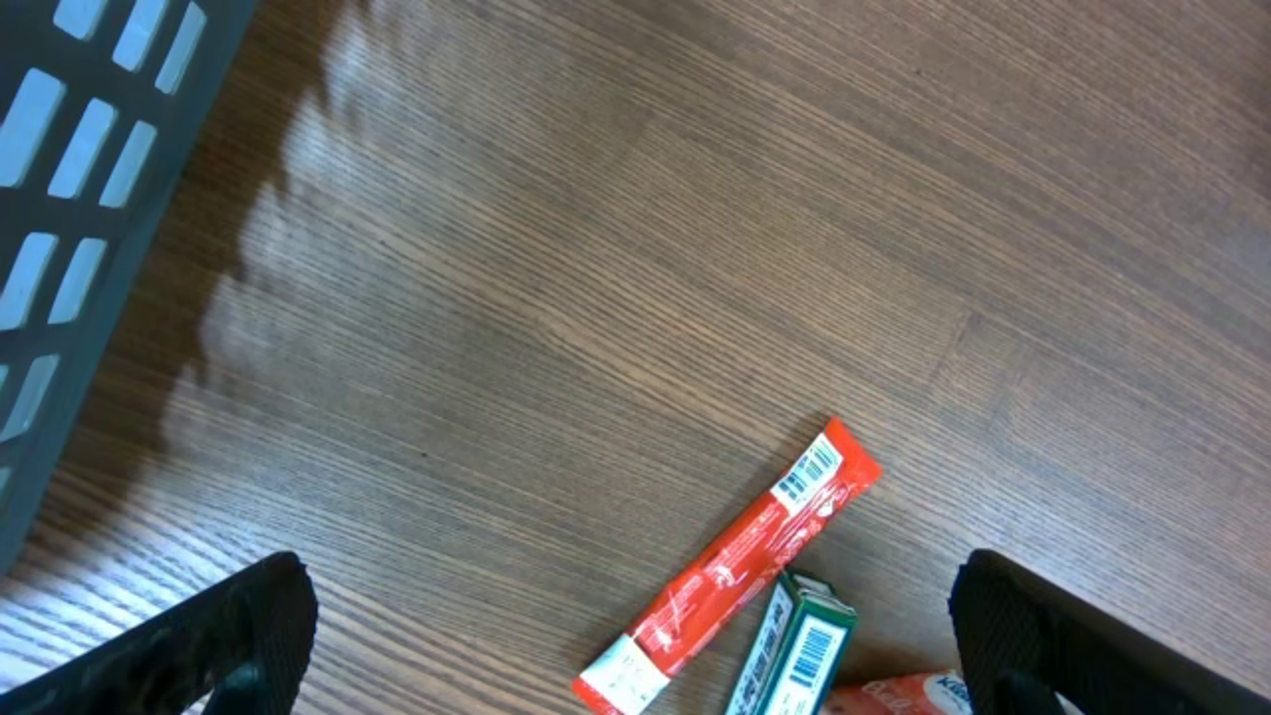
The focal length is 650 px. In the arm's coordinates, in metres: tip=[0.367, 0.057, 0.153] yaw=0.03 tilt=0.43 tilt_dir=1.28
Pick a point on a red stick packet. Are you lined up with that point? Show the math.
Red stick packet: at (620, 684)
Going straight down, the gripper lands at: (575, 421)
Gap right in the image ≈ 0.018 m
Gap up in the image ≈ -0.107 m
Image right, in the arm's axes = (cos(yaw), sin(yaw)) = (cos(0.03), sin(0.03)) = (1.000, 0.030)
Image up, in the arm's axes = (-sin(yaw), cos(yaw)) = (-0.030, 1.000)
Move = gap right × image right + gap up × image up = 0.018 × (1.000, 0.030) + (-0.107) × (-0.030, 1.000) = (0.021, -0.106) m
New position = tip + move = (0.367, 0.057) + (0.021, -0.106) = (0.388, -0.049) m
Length of the move = √(0.021² + (-0.106)²) = 0.108 m
Lined up (within 0.02 m)? 0.108 ≥ 0.02, so no
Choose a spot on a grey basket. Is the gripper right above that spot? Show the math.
Grey basket: at (112, 62)
Going straight down, the gripper lands at: (575, 421)
Gap right in the image ≈ -0.117 m
Gap up in the image ≈ 0.103 m
Image right, in the arm's axes = (cos(yaw), sin(yaw)) = (cos(0.03), sin(0.03)) = (1.000, 0.030)
Image up, in the arm's axes = (-sin(yaw), cos(yaw)) = (-0.030, 1.000)
Move = gap right × image right + gap up × image up = -0.117 × (1.000, 0.030) + 0.103 × (-0.030, 1.000) = (-0.120, 0.099) m
New position = tip + move = (0.367, 0.057) + (-0.120, 0.099) = (0.247, 0.156) m
Length of the move = √((-0.120)² + 0.099²) = 0.156 m
Lined up (within 0.02 m)? 0.156 ≥ 0.02, so no
